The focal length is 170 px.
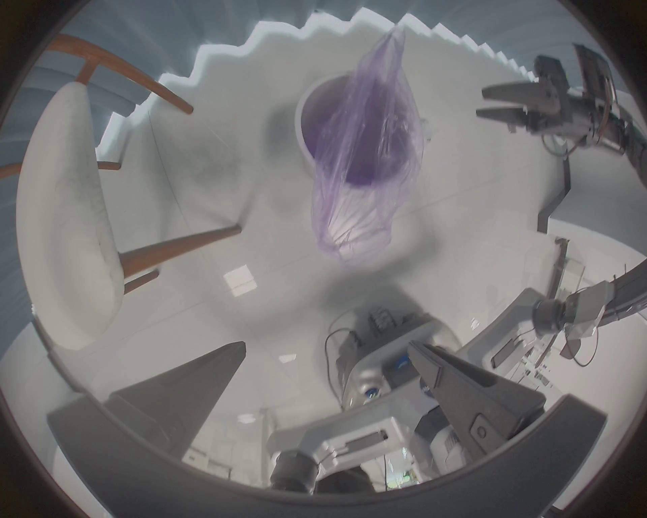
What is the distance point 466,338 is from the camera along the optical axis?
931mm

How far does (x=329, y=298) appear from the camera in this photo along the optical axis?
0.62 meters

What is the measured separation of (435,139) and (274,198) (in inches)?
23.96

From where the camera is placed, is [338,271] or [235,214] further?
[338,271]

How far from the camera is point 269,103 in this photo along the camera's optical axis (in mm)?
387

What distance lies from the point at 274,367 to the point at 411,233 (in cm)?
80.0

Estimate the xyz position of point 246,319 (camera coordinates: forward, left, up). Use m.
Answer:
(0.595, 0.284, -0.220)

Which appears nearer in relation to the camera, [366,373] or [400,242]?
[366,373]

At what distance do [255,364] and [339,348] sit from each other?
380mm

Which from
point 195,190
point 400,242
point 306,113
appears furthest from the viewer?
point 400,242

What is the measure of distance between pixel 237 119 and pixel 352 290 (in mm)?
672

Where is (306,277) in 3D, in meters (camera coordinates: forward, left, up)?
(0.580, 0.057, -0.058)

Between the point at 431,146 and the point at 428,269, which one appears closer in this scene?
the point at 431,146

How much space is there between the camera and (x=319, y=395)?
2.679ft

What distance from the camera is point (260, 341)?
2.093 ft

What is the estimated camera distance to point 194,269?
0.51m

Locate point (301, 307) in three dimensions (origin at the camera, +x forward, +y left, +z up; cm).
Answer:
(61.5, 7.8, -17.4)

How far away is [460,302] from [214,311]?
115.5 cm

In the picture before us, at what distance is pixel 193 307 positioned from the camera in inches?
21.52

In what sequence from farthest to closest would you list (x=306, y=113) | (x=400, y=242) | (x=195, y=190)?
(x=400, y=242) → (x=195, y=190) → (x=306, y=113)

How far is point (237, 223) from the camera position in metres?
0.49

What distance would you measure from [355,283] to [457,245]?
1.636ft

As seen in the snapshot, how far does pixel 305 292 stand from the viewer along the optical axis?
1.960 feet
